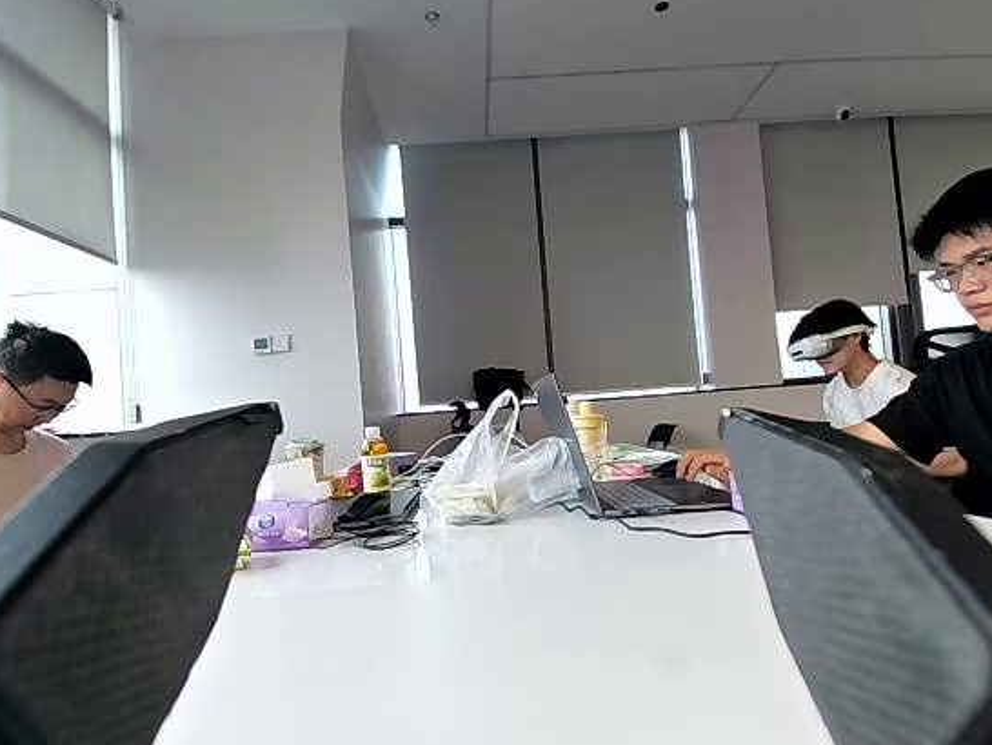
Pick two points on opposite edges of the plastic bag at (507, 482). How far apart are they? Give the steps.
Real span ≈ 16.9 cm
Edges: (461, 444), (537, 506)
Apparent span = √((537 − 461)² + (506 − 444)²) = 98 px
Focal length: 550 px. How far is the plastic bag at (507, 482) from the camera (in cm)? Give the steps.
Distance from the camera = focal length × real span ÷ apparent span = 550 × 16.9 ÷ 98 = 94.8 cm
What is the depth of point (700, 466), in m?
1.06
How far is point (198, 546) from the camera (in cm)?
7.4
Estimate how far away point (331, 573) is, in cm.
67.7
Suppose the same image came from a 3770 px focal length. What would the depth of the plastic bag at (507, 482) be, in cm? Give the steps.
Distance from the camera = focal length × real span ÷ apparent span = 3770 × 16.9 ÷ 98 = 650.1 cm
